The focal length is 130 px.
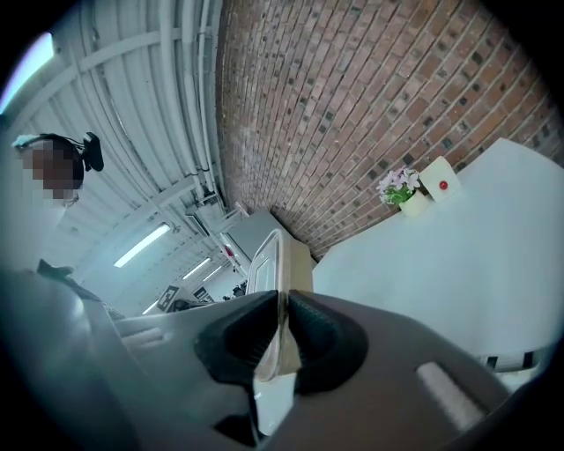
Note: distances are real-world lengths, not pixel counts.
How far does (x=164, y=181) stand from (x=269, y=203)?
165.8 centimetres

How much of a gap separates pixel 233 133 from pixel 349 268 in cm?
144.6

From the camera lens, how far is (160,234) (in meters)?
1.656

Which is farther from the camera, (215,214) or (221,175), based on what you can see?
(215,214)

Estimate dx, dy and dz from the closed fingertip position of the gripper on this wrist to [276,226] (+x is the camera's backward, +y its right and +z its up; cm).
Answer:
(-121.6, -5.5, 4.4)

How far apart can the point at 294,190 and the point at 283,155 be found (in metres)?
0.277

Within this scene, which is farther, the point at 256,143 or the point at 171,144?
the point at 171,144

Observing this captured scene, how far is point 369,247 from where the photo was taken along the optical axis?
21.99 inches

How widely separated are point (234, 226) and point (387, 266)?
115.9cm

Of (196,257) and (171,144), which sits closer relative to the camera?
(171,144)

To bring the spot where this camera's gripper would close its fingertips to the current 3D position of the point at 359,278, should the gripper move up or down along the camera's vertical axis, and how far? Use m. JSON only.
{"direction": "down", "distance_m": 0.152}

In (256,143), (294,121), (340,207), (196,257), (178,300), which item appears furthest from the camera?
(196,257)

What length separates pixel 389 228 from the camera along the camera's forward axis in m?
0.507

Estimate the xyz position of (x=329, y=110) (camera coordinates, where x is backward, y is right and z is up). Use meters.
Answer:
(-0.485, 0.217, 0.538)

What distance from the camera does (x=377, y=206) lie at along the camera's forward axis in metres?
0.608

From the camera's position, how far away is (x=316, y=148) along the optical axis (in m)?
0.664

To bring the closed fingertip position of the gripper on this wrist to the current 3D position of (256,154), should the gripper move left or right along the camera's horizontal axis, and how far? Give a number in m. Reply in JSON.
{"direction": "left", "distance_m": 0.222}

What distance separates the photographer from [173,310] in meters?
0.160

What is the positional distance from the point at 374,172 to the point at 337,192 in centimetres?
24.4

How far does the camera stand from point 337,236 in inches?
37.85

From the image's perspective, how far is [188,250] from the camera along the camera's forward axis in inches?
124.06

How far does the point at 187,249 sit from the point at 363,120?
3.979 metres

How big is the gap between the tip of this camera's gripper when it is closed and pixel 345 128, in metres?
0.696

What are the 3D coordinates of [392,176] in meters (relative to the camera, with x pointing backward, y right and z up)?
(-0.401, 0.416, 0.187)

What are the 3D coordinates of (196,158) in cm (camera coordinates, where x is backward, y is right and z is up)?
(-145.4, -111.6, 87.6)

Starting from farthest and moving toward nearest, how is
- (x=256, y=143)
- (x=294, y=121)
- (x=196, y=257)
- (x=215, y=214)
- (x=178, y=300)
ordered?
(x=196, y=257), (x=215, y=214), (x=256, y=143), (x=294, y=121), (x=178, y=300)

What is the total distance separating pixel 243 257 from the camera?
1110 mm
